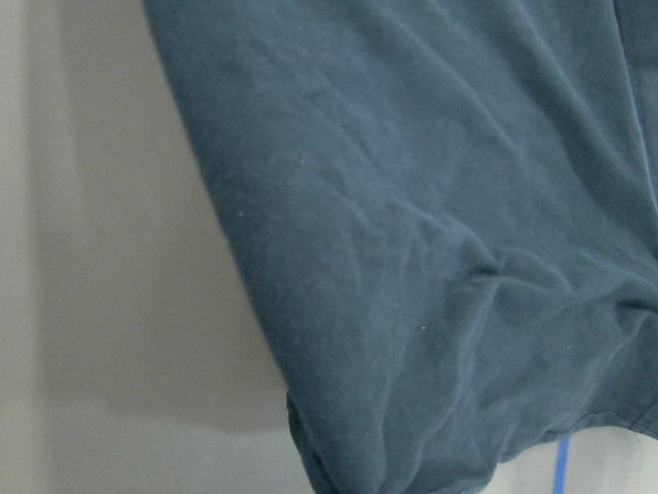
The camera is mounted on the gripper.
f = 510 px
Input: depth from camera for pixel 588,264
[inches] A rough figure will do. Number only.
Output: 12
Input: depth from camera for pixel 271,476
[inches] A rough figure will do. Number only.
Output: 9
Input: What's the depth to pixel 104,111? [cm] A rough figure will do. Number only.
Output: 19
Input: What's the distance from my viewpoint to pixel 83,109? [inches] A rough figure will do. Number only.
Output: 7
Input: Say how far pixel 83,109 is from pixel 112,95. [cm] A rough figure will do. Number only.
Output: 1
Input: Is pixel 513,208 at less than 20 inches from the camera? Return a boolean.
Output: True
